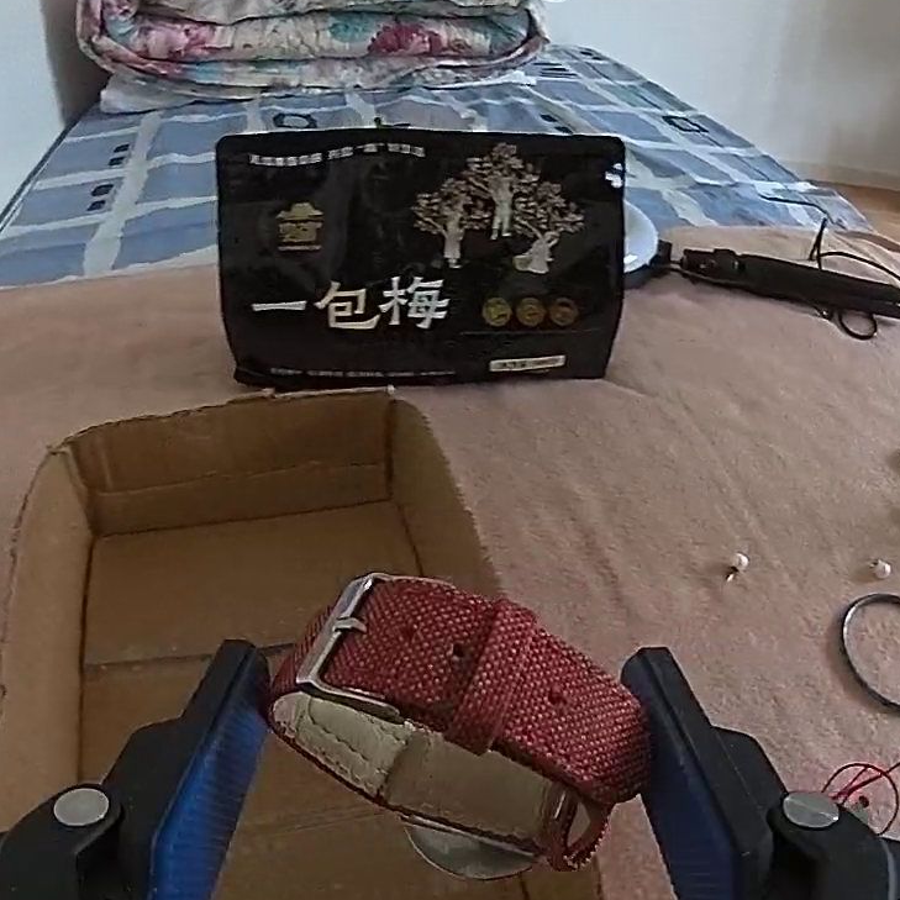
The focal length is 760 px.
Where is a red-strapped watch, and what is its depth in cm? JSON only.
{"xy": [436, 698], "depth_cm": 9.1}
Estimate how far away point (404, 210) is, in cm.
41.4
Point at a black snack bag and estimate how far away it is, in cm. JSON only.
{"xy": [388, 252], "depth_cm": 42.2}
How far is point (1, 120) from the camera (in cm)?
73.0
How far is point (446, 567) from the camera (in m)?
0.308
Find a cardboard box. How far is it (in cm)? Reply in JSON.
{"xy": [162, 536], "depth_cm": 35.0}
